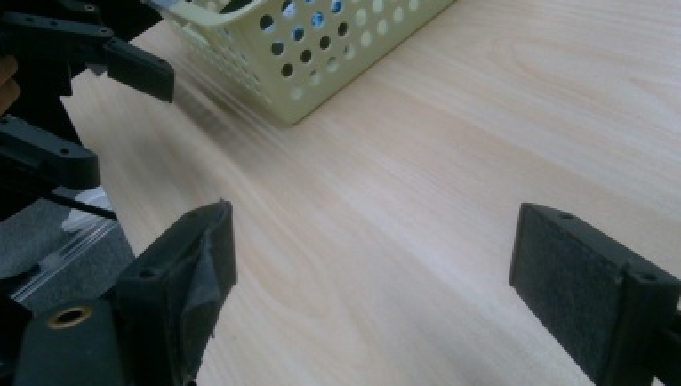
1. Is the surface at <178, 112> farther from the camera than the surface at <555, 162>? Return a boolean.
true
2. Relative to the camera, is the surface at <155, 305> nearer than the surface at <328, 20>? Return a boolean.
true
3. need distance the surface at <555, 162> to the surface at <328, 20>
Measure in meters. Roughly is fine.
approx. 0.15 meters
